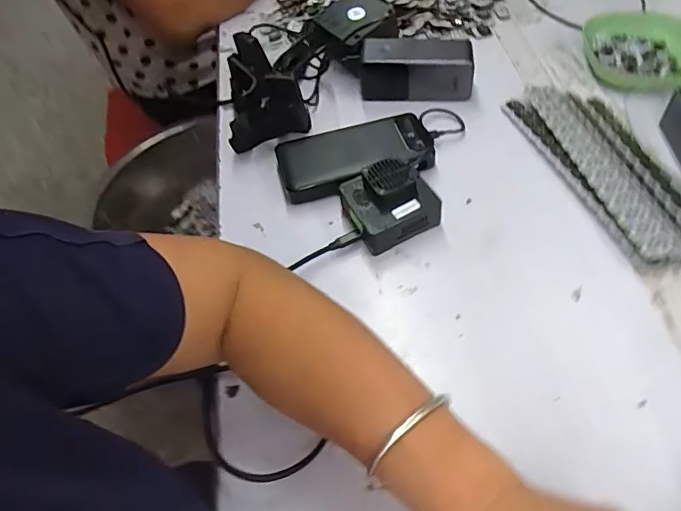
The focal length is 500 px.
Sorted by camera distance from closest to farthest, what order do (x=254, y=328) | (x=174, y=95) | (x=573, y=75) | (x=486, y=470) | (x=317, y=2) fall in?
1. (x=486, y=470)
2. (x=254, y=328)
3. (x=573, y=75)
4. (x=317, y=2)
5. (x=174, y=95)

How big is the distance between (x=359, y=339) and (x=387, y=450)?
0.069 meters

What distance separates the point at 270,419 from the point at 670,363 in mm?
319

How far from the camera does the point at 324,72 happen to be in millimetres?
619

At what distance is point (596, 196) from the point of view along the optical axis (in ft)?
1.493

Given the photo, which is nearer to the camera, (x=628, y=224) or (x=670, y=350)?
(x=670, y=350)

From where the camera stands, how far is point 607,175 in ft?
1.534

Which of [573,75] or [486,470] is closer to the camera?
[486,470]

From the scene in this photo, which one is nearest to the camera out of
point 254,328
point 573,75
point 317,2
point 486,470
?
point 486,470

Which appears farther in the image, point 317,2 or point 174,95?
point 174,95

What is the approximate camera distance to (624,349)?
0.380 meters

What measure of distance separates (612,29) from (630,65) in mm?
71

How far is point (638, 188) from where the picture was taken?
18.02 inches

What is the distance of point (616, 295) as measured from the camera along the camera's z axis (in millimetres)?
405

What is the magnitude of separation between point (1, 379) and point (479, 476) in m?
0.208

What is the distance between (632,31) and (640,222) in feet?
1.103

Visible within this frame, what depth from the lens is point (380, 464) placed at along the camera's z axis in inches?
10.29

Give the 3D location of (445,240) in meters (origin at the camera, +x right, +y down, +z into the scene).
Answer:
(0.101, -0.014, 0.461)

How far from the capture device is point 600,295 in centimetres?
40.9

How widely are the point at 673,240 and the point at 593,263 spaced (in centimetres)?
7.6

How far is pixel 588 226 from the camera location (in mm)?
449

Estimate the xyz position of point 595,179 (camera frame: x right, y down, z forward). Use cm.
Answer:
(25.4, -7.6, 46.3)

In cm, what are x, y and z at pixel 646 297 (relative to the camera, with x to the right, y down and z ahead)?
(26.6, 3.7, 40.0)
